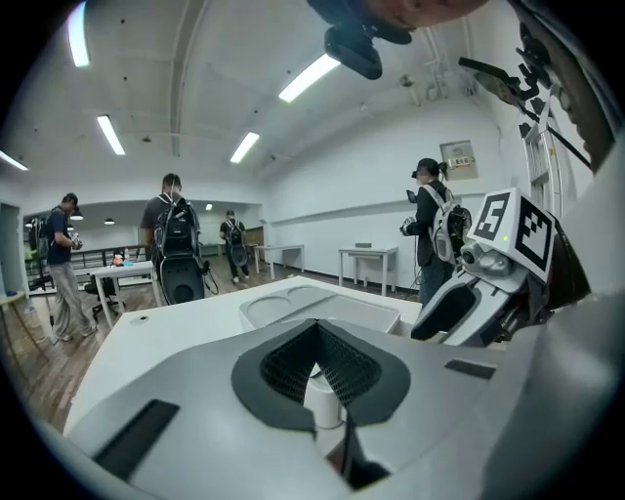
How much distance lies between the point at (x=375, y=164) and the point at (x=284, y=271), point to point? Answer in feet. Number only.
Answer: 10.5
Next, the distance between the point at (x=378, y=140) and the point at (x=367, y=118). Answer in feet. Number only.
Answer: 1.7
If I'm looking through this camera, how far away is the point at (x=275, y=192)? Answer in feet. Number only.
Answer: 13.9
